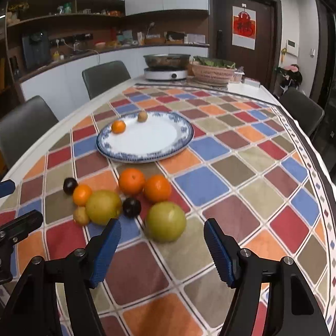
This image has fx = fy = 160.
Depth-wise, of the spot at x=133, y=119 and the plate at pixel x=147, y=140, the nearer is the plate at pixel x=147, y=140.
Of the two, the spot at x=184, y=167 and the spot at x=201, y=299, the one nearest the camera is the spot at x=201, y=299.
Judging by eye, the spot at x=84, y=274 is 5.6 centimetres from the camera.
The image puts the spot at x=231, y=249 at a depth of 7.6 centimetres.
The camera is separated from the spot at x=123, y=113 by 45.6 centimetres.
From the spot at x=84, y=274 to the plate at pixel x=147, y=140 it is 30.1 centimetres.
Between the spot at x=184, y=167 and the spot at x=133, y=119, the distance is 21.5 centimetres.
